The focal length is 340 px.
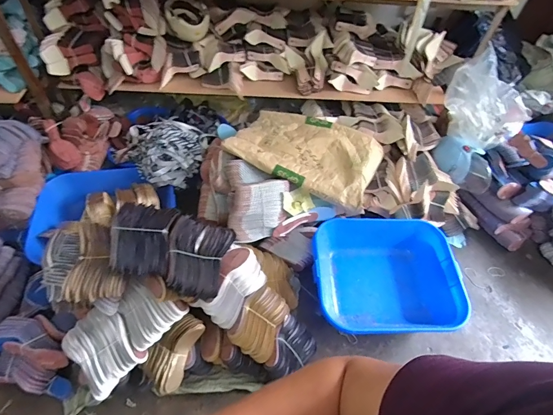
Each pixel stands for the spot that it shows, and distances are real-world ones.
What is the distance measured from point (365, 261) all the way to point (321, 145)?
0.60 m

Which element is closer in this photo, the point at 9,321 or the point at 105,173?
the point at 9,321

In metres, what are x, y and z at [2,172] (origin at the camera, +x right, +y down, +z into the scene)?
(-1.110, -0.144, 1.389)

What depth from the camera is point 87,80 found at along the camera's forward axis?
68.76 inches

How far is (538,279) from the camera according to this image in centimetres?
172.8

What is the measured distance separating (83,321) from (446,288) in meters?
1.44

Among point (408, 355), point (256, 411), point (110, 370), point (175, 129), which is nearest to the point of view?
point (256, 411)

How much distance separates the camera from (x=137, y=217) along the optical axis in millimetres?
1074

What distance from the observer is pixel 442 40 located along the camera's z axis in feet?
6.20

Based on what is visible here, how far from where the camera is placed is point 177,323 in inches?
46.07

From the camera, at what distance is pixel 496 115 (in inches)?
68.05

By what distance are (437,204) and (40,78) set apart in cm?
205.4

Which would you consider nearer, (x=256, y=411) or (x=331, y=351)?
(x=256, y=411)

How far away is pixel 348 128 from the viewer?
71.06 inches

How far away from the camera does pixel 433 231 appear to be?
1573 mm

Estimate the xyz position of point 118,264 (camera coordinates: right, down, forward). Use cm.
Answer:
(-47.7, 17.1, 103.9)

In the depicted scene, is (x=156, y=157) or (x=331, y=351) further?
(x=156, y=157)

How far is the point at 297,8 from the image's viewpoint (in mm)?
2016

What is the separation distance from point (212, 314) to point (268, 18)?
5.318 feet

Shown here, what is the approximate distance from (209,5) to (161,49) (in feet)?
1.37

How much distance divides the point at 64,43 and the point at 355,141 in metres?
1.56

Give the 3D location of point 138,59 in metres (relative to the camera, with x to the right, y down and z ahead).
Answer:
(-0.696, -0.748, 1.715)

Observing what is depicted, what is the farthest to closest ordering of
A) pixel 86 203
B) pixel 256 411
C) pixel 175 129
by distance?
1. pixel 175 129
2. pixel 86 203
3. pixel 256 411
